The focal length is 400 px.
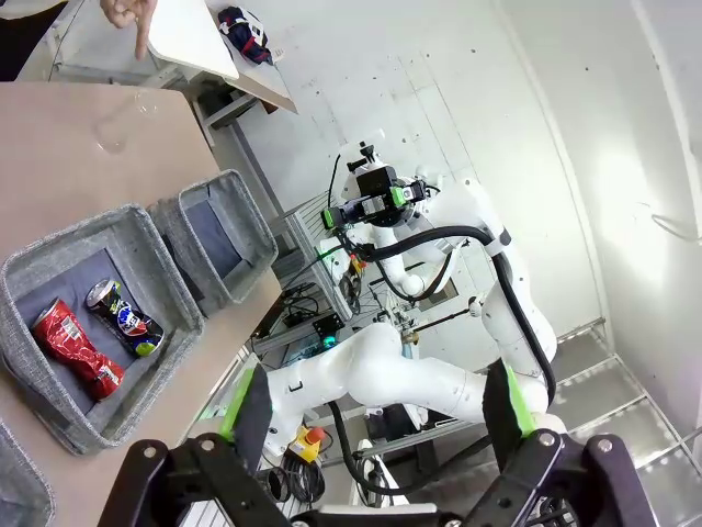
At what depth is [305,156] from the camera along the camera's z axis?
3446mm

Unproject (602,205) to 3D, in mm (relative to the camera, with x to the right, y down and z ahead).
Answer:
(2054, -531, 2831)

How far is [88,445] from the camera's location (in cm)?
34.4

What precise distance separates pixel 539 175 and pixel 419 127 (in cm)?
118.7

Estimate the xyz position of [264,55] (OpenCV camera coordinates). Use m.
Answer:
(-0.559, -1.325, 2.171)

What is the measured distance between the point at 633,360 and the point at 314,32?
433.6 centimetres

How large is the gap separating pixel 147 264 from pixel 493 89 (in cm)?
339.7

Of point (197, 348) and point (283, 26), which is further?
point (283, 26)

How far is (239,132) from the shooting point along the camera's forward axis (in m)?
3.427

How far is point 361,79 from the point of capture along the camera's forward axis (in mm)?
3206

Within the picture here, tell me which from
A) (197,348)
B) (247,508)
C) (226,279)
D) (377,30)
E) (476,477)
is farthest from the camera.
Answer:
(377,30)

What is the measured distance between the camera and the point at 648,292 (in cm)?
252.1

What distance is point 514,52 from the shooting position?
9.760 ft

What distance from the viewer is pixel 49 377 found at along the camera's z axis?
0.282m

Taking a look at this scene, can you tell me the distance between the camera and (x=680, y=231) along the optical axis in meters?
1.815

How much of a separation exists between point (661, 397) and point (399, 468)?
2467mm

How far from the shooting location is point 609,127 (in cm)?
218.9

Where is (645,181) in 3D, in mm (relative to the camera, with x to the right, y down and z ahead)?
(1863, -566, 2029)

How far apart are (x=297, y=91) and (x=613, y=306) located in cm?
364.3

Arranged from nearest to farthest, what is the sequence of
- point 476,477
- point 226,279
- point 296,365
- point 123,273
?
1. point 123,273
2. point 226,279
3. point 296,365
4. point 476,477

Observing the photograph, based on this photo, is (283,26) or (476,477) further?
(283,26)

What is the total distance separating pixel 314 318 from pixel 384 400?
1.389 metres

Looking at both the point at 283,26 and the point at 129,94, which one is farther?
the point at 283,26
